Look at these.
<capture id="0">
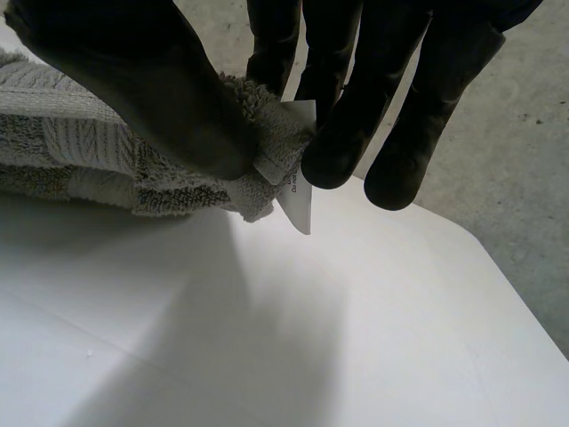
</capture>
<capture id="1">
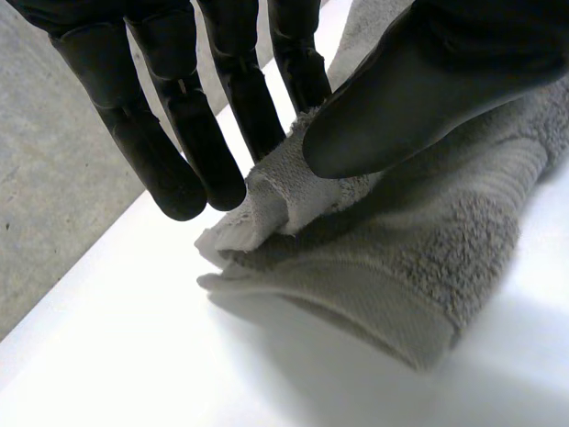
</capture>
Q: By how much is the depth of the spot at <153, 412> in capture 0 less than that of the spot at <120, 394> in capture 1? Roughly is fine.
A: 5 inches.
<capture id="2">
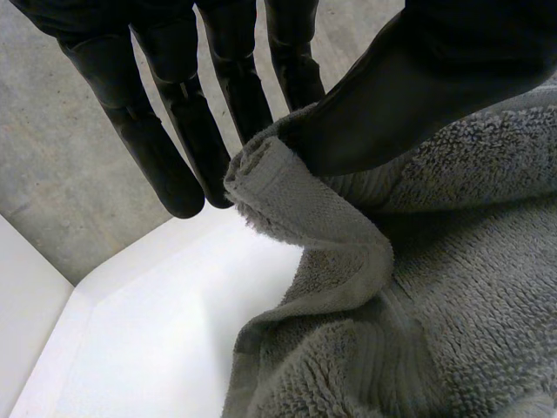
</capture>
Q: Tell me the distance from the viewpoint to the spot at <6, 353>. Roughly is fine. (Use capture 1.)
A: 18 inches.
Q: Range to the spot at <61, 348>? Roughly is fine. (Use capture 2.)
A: 15 inches.
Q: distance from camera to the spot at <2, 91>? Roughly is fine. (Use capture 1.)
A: 18 inches.
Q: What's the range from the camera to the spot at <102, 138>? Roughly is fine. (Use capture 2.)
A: 20 inches.
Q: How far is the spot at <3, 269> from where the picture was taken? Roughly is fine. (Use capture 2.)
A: 17 inches.
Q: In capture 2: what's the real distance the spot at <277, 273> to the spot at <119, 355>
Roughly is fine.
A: 6 inches.
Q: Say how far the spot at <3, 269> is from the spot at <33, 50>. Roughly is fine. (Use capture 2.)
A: 12 inches.
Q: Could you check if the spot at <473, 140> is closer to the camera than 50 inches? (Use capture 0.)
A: Yes.
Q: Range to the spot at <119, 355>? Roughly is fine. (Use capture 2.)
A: 12 inches.
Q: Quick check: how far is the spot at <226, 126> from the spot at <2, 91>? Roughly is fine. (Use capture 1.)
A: 12 inches.
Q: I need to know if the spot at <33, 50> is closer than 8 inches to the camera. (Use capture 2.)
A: No.
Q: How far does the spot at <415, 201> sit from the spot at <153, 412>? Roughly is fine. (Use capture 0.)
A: 24 inches.
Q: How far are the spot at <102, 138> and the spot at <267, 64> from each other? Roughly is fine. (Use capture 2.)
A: 11 inches.
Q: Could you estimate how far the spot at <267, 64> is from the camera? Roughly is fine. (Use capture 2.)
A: 22 inches.
